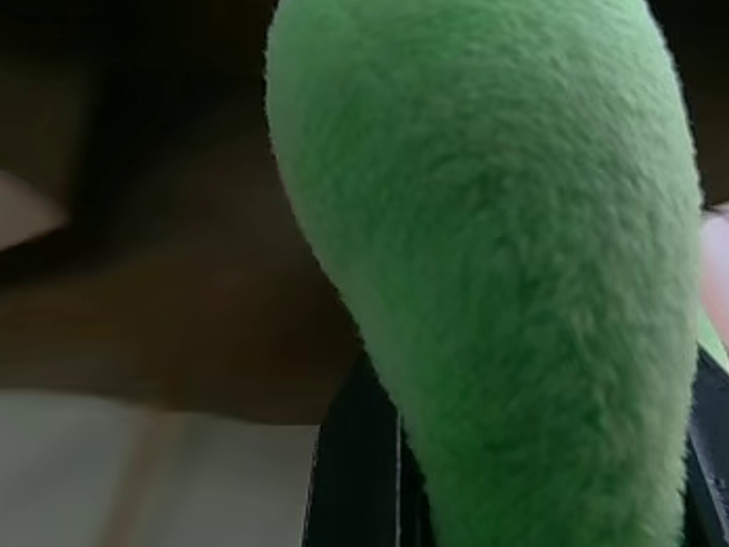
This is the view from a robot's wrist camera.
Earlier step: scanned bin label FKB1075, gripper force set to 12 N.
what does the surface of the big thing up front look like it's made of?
It looks like soft, short-pile plush fabric.
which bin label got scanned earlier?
The scanned bin label was FKB1075.
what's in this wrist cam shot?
A fuzzy object fills much of the frame at very close range, with dark gripper-like parts beside it and a blurry brown and pale background.
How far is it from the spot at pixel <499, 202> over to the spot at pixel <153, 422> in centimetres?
around 15.3 cm
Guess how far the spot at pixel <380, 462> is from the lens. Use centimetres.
around 6.8 cm
